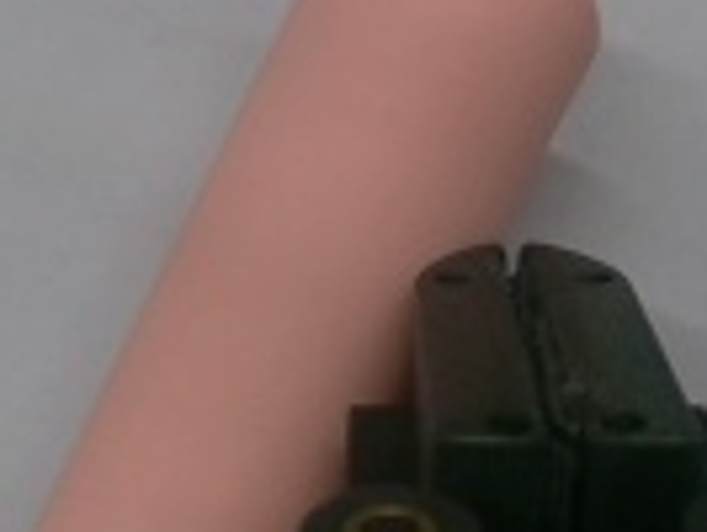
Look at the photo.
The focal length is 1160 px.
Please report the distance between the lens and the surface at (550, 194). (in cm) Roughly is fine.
I'd estimate 13 cm.

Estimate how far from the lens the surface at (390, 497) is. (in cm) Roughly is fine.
7 cm or so.

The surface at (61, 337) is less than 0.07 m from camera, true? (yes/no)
no

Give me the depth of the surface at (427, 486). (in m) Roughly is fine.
0.07 m.

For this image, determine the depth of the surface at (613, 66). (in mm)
The depth is 137 mm.

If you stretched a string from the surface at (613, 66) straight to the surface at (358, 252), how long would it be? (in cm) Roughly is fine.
Looks like 5 cm.

